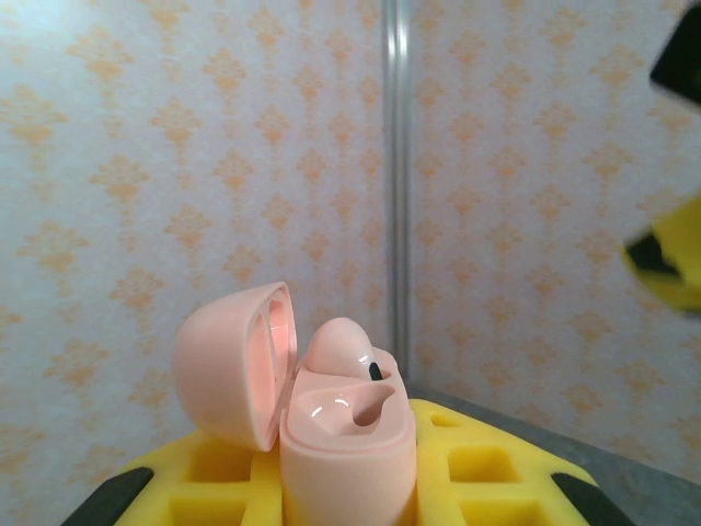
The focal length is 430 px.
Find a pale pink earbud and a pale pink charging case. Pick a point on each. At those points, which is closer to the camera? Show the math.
Pale pink earbud: pixel (342, 351), depth ≈ 7.9 cm
Pale pink charging case: pixel (348, 441), depth ≈ 5.7 cm
Depths: 5.7 < 7.9
Answer: pale pink charging case
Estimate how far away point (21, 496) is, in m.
0.423
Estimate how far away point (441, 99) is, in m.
0.734
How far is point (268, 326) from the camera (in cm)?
7.8
